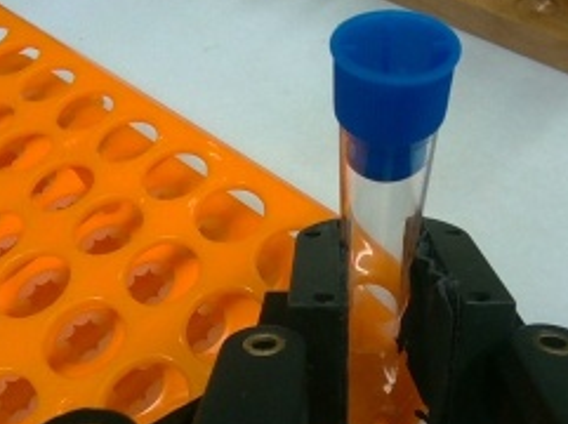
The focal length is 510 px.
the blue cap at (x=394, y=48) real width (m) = 0.013
